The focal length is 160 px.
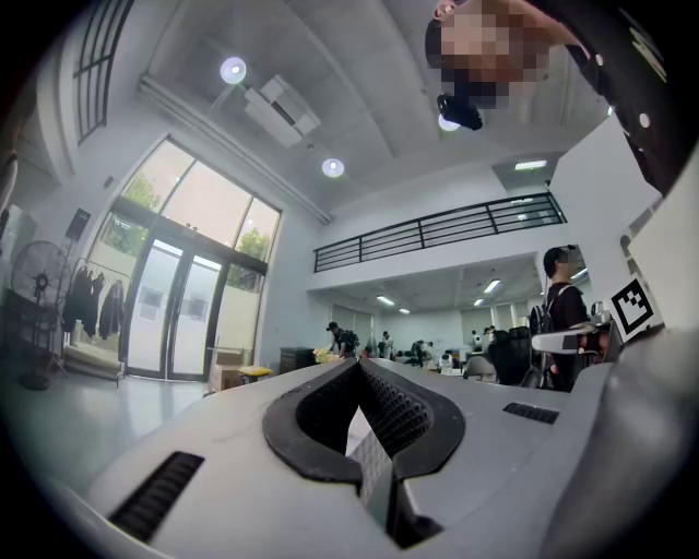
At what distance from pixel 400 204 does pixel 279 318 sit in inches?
156.68

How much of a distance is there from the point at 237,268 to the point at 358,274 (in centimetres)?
266.0

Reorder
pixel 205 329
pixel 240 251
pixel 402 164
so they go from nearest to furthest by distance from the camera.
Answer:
pixel 205 329, pixel 240 251, pixel 402 164

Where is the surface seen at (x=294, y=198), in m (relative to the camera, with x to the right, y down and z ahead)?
(-1.587, -2.154, 4.034)

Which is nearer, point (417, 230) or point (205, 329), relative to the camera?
point (205, 329)

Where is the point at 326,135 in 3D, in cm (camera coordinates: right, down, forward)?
(-70.3, -364.8, 341.8)

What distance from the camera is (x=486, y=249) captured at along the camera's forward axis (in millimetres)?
2448

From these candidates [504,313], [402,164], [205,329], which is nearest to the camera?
[205,329]

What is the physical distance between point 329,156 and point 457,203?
3.460 meters

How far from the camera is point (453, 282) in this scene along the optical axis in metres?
4.046

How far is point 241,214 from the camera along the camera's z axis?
3.298 metres

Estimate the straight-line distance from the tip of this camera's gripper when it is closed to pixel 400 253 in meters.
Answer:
3.347

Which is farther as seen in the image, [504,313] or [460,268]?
[504,313]

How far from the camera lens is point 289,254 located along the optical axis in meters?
4.071

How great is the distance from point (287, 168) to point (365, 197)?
236.2cm

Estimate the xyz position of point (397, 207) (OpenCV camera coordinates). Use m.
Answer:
(1.077, -1.744, 3.833)

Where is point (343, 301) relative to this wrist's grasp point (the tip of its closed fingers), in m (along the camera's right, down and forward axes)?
(-0.358, 0.781, 5.618)

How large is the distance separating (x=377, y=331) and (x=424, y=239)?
5.072 metres

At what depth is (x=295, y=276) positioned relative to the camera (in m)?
4.122

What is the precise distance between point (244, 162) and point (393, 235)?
3859 millimetres

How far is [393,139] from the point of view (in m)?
3.604

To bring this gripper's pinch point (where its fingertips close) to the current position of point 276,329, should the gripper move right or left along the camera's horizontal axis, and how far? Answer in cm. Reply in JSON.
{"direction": "left", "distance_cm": 172.6}

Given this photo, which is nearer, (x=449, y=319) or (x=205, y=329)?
(x=205, y=329)

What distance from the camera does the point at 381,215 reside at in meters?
4.003

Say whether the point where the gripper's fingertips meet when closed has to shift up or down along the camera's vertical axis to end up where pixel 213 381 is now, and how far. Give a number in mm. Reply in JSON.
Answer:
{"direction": "down", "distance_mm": 1629}

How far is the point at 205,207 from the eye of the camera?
2.558 meters

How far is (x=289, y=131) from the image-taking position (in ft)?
8.781
